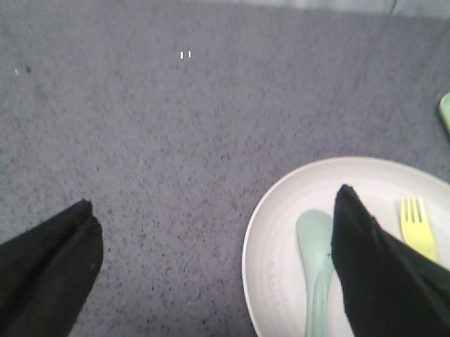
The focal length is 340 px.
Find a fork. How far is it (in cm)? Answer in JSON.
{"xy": [415, 226], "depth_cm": 32.0}
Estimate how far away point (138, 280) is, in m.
0.286
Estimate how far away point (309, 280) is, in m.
0.287
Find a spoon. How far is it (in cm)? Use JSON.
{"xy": [314, 239], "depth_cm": 29.8}
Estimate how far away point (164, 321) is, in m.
0.267
